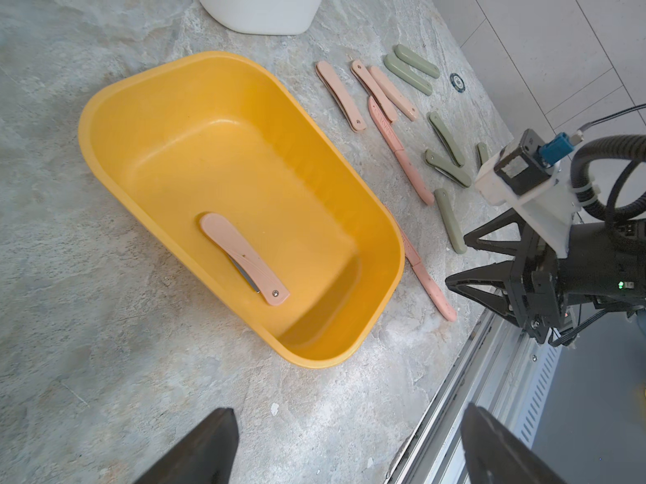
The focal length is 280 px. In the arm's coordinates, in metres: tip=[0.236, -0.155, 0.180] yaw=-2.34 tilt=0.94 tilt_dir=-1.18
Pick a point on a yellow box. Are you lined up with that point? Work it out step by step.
Yellow box: at (138, 128)
Where the gripper would land if lowered vertically: (255, 390)
Offset right in the picture ≈ -0.115 m
Offset up in the picture ≈ 0.177 m
Picture right, in the arm's axes = (cos(yaw), sin(yaw)) = (cos(-2.34), sin(-2.34)) = (-0.696, -0.718)
Picture up, in the arm's axes = (-sin(yaw), cos(yaw)) = (0.718, -0.696)
Move = offset right × picture right + offset up × picture up = -0.115 × (-0.696, -0.718) + 0.177 × (0.718, -0.696) = (0.207, -0.041) m
New position = tip + move = (0.236, -0.155) + (0.207, -0.041) = (0.443, -0.196) m
Length of the move = √(0.207² + (-0.041)²) = 0.211 m
Lined up (within 0.02 m)? 0.211 ≥ 0.02, so no
